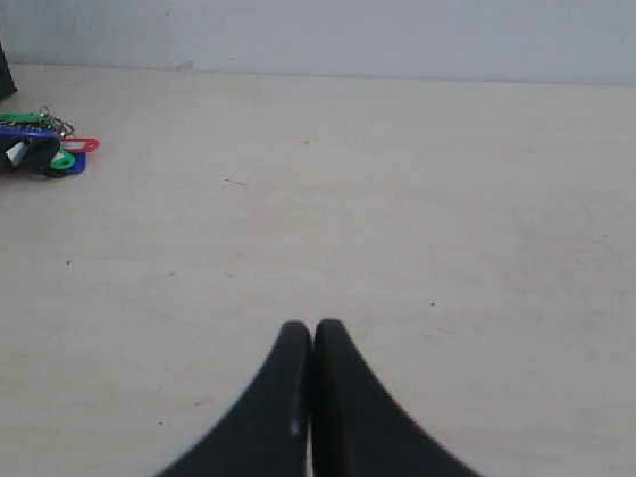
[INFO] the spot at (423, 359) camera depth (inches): 13.0
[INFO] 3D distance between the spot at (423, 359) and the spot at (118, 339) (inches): 7.2
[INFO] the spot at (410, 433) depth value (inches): 3.0
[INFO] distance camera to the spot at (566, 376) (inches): 12.6
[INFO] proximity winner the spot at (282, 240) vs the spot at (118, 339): spot at (118, 339)
